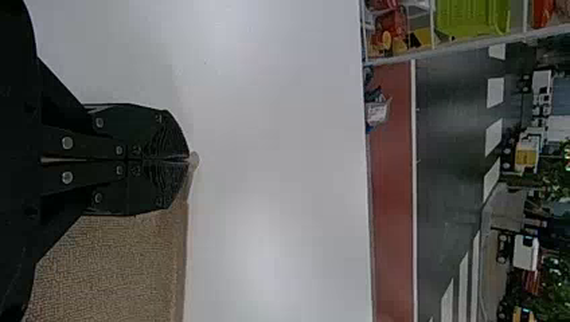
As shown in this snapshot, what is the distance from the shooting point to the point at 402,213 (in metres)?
2.765

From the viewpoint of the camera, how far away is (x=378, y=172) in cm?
234.0

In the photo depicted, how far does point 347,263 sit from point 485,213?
21.446ft

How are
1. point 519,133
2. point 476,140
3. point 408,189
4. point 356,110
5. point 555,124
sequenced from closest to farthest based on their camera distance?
point 356,110 < point 408,189 < point 476,140 < point 519,133 < point 555,124

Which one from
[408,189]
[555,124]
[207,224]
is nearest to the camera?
[207,224]

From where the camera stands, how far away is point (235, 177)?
0.949 feet

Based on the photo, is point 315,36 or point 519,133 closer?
point 315,36

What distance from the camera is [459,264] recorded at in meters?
4.470

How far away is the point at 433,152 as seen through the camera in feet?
10.735

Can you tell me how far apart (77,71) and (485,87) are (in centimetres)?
637.8

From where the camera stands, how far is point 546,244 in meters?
8.760

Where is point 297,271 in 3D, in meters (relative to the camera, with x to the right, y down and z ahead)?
(0.016, 0.141, 0.365)

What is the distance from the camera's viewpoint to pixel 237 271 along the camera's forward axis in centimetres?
29.9

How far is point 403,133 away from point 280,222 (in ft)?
8.534

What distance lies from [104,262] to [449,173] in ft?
13.968

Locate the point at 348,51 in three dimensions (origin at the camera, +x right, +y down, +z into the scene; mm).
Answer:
(89, -152, 408)

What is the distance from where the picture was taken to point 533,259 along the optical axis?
20.662 ft

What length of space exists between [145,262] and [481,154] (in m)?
6.277

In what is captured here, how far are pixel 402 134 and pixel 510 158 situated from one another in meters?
6.400

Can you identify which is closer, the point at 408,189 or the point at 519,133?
the point at 408,189

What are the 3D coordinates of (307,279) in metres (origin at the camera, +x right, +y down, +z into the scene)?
(0.029, 0.157, 0.379)

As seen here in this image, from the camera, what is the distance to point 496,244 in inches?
261.91

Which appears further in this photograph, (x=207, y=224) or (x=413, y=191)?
(x=413, y=191)
